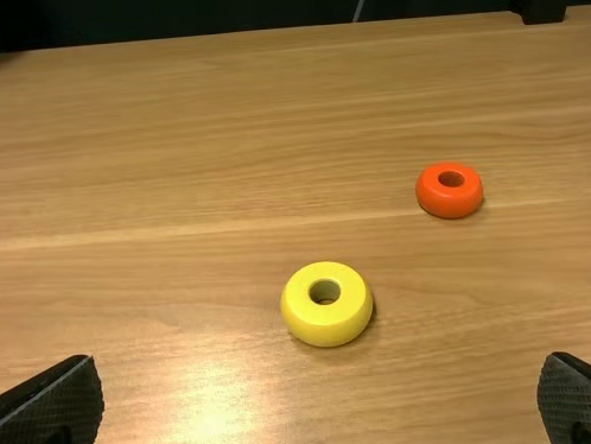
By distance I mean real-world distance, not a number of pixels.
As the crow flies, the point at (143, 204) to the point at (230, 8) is 35.4cm.
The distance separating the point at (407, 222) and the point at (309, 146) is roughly 11.5cm.
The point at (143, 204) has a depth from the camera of 34.0cm.
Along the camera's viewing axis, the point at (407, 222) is 30.1cm out.
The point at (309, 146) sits 37.6cm from the camera.
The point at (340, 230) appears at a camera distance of 30.1cm.
